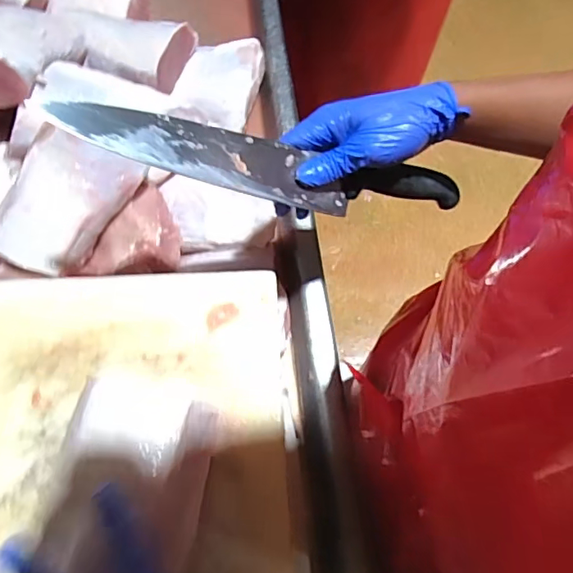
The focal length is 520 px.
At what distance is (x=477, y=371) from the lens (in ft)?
0.799

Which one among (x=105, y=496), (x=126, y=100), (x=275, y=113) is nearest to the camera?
(x=105, y=496)

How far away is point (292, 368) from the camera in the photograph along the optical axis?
22.36 inches

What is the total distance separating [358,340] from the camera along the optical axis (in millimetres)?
1482

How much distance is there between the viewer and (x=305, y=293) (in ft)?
1.975

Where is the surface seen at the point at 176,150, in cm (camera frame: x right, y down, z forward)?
(-7.9, -10.0, 36.0)

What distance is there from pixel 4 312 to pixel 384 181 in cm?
33.7

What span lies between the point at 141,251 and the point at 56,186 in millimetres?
107

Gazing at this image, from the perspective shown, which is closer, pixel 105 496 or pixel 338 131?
pixel 105 496

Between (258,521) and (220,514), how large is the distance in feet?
0.091

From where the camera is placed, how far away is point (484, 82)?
0.395 metres

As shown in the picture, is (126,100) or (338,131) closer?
(338,131)

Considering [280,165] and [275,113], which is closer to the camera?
[280,165]

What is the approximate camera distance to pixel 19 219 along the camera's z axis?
48.9cm

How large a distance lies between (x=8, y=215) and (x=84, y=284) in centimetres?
13.4

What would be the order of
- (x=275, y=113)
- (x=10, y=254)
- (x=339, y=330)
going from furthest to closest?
(x=339, y=330), (x=275, y=113), (x=10, y=254)

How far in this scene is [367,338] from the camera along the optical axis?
1488 mm

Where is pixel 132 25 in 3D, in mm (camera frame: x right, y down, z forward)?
(-200, -342, 624)

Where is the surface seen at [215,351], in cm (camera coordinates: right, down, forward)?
(-5.9, 4.8, 42.9)

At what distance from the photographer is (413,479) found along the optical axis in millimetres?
359

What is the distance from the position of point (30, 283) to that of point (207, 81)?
0.359 metres

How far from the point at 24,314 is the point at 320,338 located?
0.305 meters

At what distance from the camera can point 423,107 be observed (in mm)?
386
